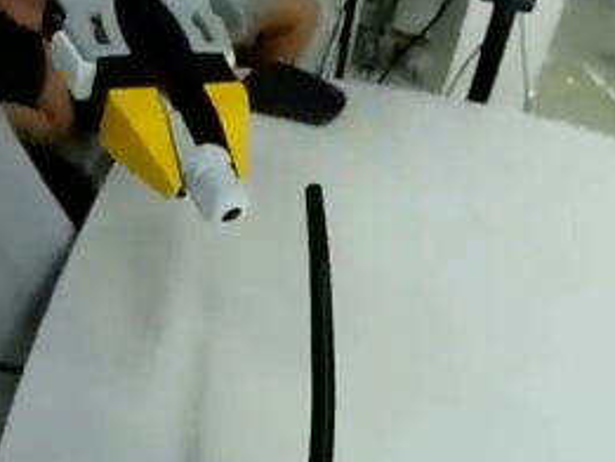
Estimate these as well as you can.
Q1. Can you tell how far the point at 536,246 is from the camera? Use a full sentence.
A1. From the viewpoint of this photo, the point at 536,246 is 35.6cm away.

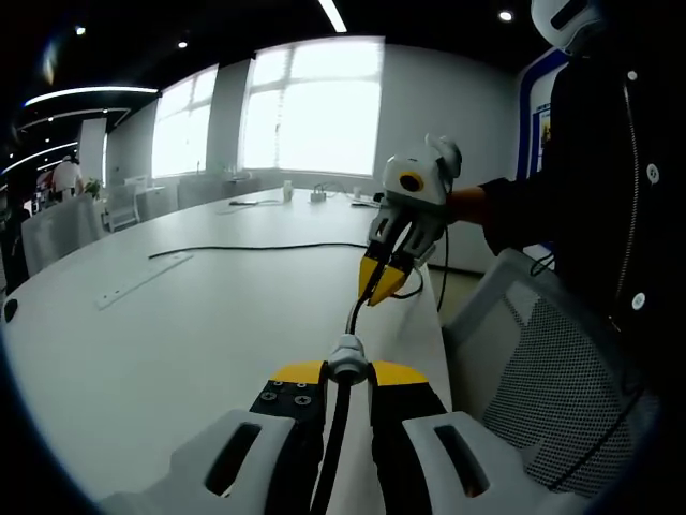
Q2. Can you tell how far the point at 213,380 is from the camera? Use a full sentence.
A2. From the viewpoint of this photo, the point at 213,380 is 19.7cm away.

